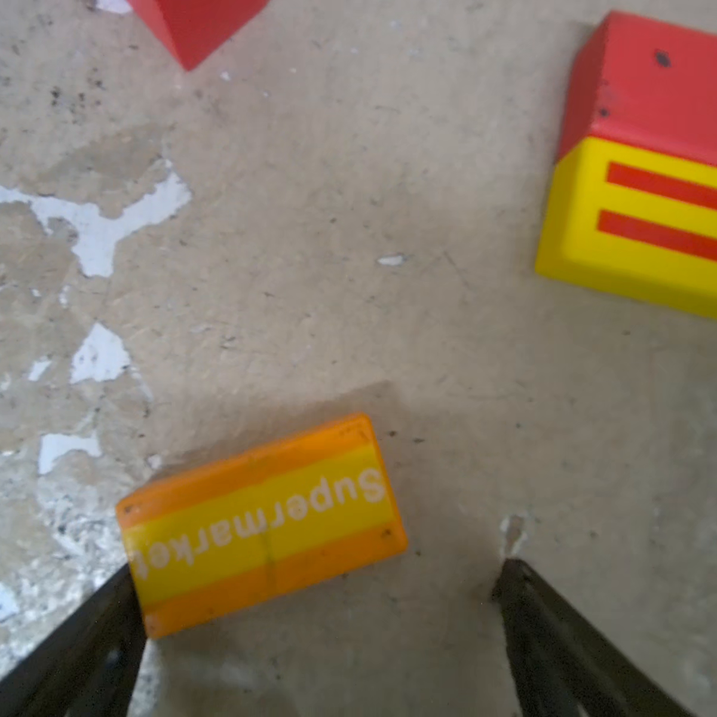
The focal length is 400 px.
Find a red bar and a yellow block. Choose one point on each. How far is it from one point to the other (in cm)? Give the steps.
Red bar: at (629, 227), depth ≈ 9.0 cm
Yellow block: at (247, 529), depth ≈ 8.5 cm
Offset in the image plane ≈ 10.4 cm
Depth offset = 9.0 - 8.5 = 0.5 cm
Straight-line distance = √(offset in the image plane² + depth offset²) = √(10.4² + 0.5²) = 10.4 cm
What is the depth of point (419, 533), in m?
0.100
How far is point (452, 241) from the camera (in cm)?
10.5
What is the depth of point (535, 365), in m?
0.103
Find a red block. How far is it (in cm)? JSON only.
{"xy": [716, 100], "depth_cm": 9.1}
